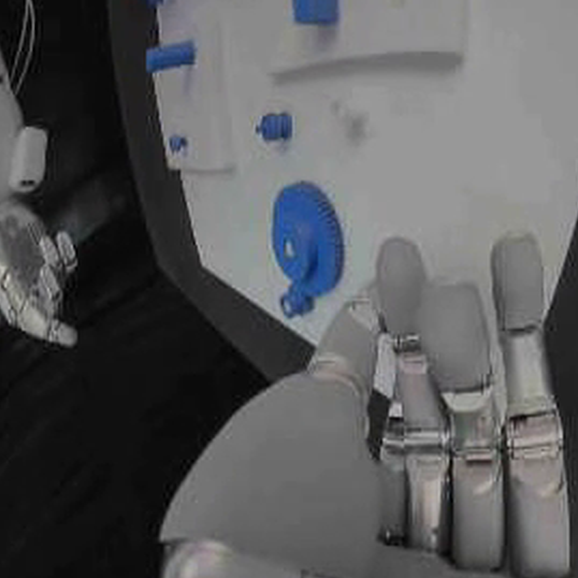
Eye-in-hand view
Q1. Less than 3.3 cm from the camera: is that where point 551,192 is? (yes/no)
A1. no

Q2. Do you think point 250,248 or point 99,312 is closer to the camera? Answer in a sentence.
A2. Point 250,248 sits closer.

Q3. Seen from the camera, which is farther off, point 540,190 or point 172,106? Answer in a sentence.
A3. It's point 172,106.

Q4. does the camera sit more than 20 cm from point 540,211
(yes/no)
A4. no

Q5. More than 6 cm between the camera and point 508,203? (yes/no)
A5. yes

